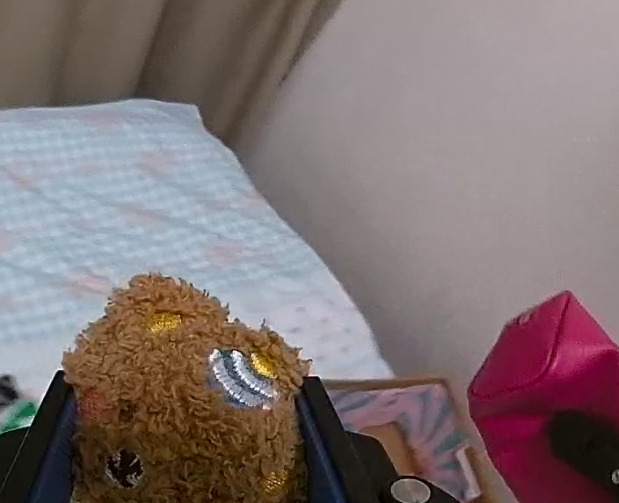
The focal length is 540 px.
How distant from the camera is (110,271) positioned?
61.5 cm

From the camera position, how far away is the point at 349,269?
3.080ft

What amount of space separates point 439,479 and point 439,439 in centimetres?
4.5

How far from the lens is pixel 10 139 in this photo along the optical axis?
60.8cm

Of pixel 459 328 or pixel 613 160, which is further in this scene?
pixel 459 328

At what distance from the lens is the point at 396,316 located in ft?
2.884

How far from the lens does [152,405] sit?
0.311 feet

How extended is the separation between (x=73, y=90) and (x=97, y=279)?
37.8 cm

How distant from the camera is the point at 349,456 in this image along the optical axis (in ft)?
0.286

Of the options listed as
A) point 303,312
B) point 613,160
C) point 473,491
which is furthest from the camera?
point 303,312

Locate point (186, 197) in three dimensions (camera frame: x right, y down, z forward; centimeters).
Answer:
(-17.3, -7.8, 75.2)

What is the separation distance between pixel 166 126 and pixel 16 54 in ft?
0.849

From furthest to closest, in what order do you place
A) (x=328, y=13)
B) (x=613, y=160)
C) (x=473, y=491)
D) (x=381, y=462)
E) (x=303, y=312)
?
(x=328, y=13)
(x=303, y=312)
(x=613, y=160)
(x=473, y=491)
(x=381, y=462)

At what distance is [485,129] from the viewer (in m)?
0.719

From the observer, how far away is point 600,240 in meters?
0.624

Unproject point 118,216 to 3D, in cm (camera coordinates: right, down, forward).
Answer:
(-24.4, -4.6, 66.5)

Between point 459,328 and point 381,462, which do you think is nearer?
point 381,462

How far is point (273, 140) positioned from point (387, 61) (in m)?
0.296

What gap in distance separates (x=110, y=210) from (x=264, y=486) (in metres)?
0.629

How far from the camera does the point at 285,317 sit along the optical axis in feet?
2.319

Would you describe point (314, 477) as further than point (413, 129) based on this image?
No

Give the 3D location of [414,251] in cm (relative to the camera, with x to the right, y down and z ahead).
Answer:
(16.6, -0.1, 83.9)

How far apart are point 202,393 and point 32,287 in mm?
531
